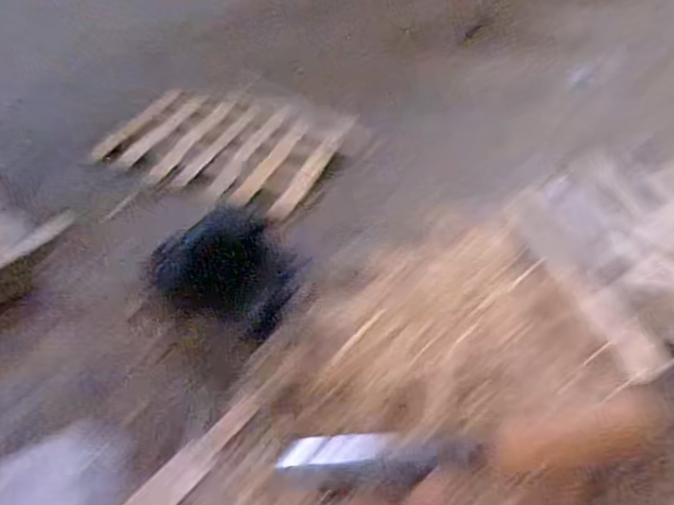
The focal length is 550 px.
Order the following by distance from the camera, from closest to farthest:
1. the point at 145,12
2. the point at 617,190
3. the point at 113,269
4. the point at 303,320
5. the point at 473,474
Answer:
the point at 473,474
the point at 303,320
the point at 113,269
the point at 617,190
the point at 145,12

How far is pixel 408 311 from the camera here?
0.575 m

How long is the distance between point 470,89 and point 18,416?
1032mm

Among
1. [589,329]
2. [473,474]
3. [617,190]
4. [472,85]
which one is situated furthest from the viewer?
[472,85]

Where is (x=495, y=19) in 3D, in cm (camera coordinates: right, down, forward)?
(35.3, -52.0, 122.0)

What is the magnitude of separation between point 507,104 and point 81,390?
1047mm

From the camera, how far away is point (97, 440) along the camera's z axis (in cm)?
52.2

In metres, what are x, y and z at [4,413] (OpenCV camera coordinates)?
(-0.291, 0.141, 0.478)

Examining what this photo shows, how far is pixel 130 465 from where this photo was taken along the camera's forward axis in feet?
1.732

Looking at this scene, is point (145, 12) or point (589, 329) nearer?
point (589, 329)

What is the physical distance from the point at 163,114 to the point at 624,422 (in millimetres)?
827

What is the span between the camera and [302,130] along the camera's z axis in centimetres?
89.9

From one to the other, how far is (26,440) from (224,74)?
75.7cm

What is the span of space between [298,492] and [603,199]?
61.9 centimetres

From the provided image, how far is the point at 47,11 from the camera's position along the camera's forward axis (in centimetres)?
88.7

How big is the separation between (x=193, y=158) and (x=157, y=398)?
16.58 inches

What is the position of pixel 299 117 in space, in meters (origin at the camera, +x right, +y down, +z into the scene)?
(-0.063, -0.227, 0.919)

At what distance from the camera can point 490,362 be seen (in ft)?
1.689

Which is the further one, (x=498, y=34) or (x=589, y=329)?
(x=498, y=34)

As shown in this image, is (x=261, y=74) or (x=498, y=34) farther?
(x=498, y=34)

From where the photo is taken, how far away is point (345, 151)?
0.836 meters

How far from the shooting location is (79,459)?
0.505 meters

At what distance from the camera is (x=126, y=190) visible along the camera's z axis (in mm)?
790
